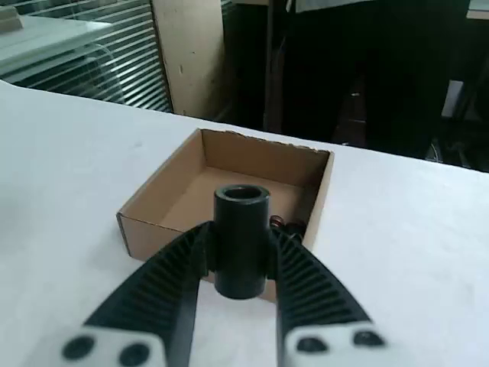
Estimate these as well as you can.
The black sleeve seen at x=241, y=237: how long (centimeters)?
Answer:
5 centimeters.
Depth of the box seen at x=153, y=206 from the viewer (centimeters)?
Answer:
33 centimeters.
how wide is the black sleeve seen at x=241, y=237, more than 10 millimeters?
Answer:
Yes.
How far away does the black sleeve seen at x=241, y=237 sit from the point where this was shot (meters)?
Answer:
0.13 meters.
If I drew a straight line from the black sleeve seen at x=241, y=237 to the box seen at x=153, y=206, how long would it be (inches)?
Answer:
9 inches.
